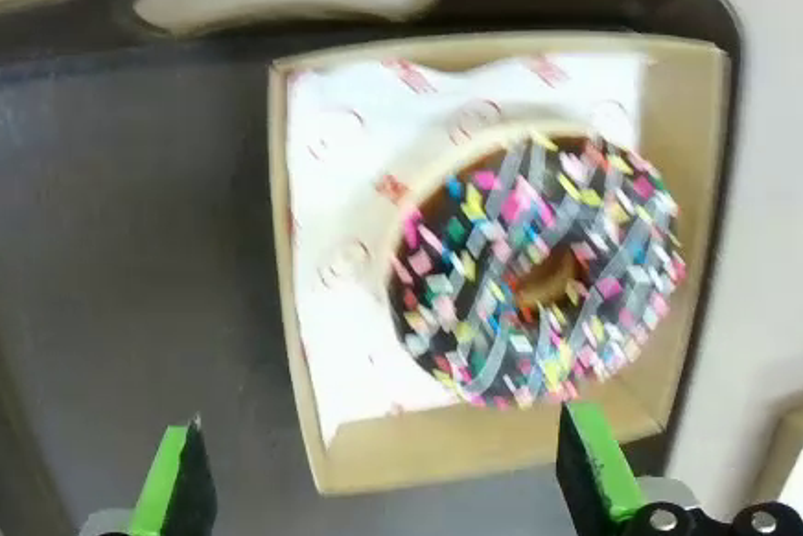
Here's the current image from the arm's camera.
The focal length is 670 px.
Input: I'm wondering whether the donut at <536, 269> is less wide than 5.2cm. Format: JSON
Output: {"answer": false}
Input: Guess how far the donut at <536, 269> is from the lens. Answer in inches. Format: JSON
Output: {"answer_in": 7}
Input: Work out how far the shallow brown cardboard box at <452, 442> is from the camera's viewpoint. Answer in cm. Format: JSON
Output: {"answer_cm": 23}
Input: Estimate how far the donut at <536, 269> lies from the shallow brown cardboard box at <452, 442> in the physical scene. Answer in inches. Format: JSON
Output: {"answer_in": 3}
